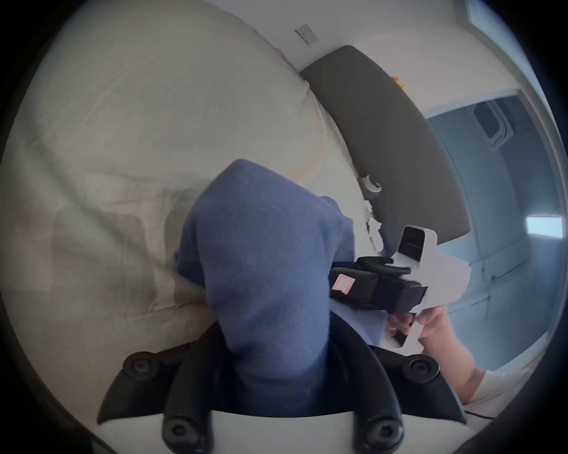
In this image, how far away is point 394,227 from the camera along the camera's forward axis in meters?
0.69

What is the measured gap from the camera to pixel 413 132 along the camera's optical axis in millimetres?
572

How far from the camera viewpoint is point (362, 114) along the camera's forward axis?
0.73 metres

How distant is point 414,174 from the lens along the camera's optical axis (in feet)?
1.98

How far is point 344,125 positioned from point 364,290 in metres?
0.95

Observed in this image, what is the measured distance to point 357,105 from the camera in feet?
2.41

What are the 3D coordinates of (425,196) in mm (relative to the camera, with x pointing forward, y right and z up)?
(581, 641, 143)

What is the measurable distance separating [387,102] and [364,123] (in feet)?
0.65

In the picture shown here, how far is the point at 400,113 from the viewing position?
59.4 centimetres

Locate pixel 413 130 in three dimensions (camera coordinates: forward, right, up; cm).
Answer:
(57.3, 62.9, 47.5)

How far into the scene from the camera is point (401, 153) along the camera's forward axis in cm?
63.1

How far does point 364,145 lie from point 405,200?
35.0cm

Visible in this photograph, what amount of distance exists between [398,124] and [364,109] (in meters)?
0.21

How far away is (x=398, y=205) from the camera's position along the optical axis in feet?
2.20

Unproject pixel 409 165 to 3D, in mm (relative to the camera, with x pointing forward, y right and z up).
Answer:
(615, 588, 293)

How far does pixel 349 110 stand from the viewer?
771mm
